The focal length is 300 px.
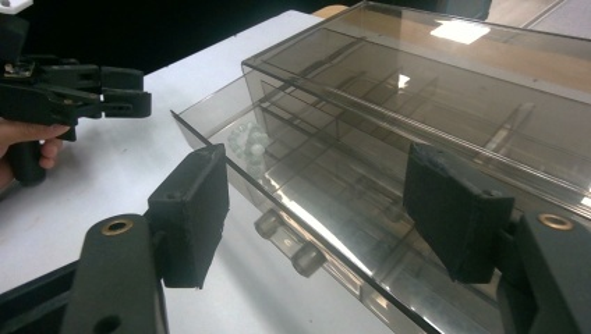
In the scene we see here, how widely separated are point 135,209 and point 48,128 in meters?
0.101

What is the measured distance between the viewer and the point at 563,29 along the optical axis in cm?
167.8

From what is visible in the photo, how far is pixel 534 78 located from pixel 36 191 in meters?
0.411

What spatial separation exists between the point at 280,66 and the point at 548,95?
152mm

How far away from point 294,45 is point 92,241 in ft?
0.624

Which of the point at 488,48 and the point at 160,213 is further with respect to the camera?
the point at 488,48

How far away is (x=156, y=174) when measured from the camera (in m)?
0.294

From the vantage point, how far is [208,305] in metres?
0.200

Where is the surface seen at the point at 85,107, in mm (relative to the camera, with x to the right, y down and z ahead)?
(-174, -49, 249)

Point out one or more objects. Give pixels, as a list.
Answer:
- small clear knobs [289, 244]

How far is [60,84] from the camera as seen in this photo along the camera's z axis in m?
0.288

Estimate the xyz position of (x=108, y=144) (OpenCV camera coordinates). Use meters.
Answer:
(-0.209, -0.025, 0.337)

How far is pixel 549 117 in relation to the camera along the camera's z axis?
145 millimetres

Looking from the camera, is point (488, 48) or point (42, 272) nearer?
point (488, 48)

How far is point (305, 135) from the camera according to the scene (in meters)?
0.201

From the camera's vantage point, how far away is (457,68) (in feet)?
0.601

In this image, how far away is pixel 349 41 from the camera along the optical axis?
0.751ft

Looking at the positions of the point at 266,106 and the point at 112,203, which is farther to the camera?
the point at 112,203
